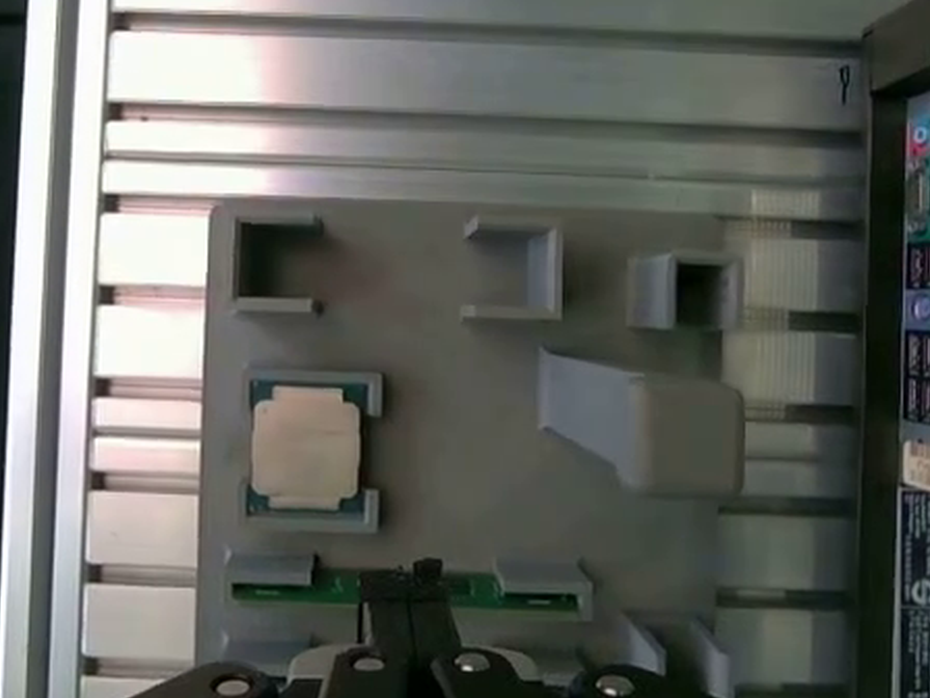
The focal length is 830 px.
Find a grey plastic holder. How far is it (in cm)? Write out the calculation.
Position in the image: (692, 291)
Opposite edges: (630, 290), (742, 290)
Apparent span = 742 − 630 = 112 px
Real span ≈ 4.3 cm
Depth = focal length × real span / apparent span = 830 × 4.3 / 112 = 31.9 cm
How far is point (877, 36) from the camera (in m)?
0.34
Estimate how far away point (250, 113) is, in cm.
35.9
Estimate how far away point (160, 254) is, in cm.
35.7
